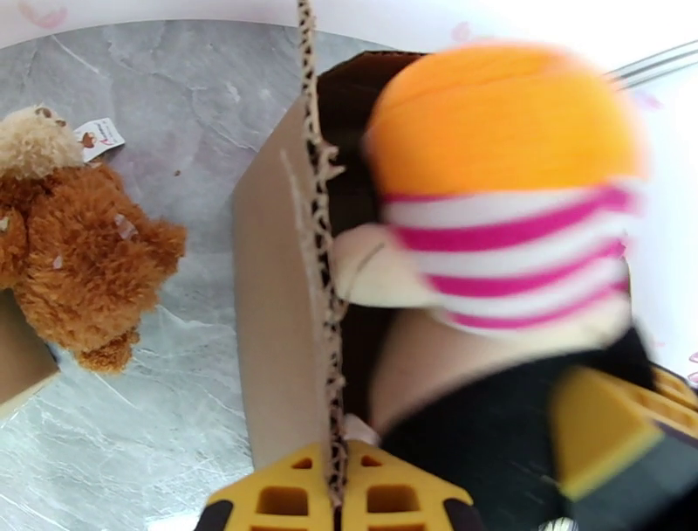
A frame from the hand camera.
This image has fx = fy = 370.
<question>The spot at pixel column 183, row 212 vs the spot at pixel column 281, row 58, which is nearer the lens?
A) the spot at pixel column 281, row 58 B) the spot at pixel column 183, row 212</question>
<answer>B) the spot at pixel column 183, row 212</answer>
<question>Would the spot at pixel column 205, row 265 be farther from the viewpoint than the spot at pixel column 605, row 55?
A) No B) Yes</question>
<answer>A) No</answer>
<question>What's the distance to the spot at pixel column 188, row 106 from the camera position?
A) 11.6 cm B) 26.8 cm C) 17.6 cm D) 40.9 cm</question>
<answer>B) 26.8 cm</answer>
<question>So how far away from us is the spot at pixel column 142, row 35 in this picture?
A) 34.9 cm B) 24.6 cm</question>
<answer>B) 24.6 cm</answer>
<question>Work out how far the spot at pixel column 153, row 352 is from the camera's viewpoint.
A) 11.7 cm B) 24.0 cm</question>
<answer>B) 24.0 cm</answer>
